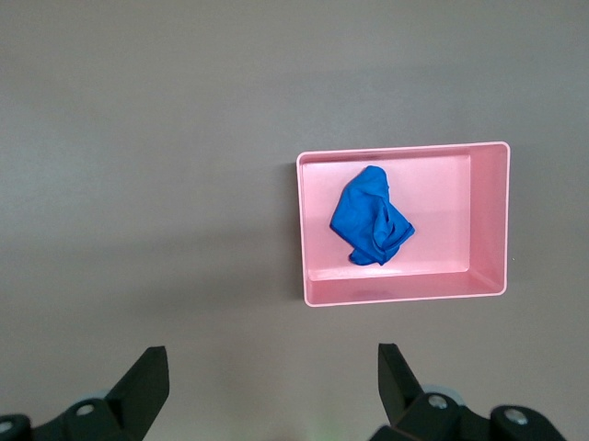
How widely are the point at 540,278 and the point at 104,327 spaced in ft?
2.66

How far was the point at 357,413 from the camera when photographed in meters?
0.68

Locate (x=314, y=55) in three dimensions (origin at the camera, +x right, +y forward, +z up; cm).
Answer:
(2.9, 59.3, 27.9)

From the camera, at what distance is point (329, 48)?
0.59 meters

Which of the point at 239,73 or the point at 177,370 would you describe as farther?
the point at 177,370

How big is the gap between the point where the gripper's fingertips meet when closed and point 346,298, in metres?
0.43

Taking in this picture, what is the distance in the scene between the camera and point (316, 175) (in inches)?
24.49

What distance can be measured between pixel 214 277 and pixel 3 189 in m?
0.40

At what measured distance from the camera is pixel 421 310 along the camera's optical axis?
65.5 cm

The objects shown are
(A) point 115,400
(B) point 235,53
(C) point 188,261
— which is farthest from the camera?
(C) point 188,261

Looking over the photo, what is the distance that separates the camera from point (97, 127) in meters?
0.61

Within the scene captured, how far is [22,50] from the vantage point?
0.59m

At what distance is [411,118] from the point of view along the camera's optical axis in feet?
1.99

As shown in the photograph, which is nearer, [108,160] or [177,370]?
[108,160]

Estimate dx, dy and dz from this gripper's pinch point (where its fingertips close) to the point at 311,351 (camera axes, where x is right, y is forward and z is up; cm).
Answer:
(3.8, 50.1, -18.3)

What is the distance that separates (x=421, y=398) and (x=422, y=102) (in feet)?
1.93

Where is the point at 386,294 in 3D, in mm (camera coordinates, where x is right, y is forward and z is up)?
(147, 580, -118)

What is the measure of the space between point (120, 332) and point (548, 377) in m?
0.81

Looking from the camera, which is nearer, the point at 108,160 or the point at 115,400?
the point at 115,400

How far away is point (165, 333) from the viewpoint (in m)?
0.66

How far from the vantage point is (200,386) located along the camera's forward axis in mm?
674

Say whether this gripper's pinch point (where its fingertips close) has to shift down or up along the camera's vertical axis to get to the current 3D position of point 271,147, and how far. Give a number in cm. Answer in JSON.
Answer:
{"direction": "up", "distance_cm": 18.8}

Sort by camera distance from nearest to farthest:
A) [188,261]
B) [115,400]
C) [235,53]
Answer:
[115,400] < [235,53] < [188,261]

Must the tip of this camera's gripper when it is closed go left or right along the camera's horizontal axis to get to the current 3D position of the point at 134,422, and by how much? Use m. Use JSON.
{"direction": "left", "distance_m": 0.044}

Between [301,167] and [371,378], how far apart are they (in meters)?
0.42

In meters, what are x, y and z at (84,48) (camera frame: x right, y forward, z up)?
(-0.355, 0.589, 0.291)

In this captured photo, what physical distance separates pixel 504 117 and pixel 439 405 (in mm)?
641
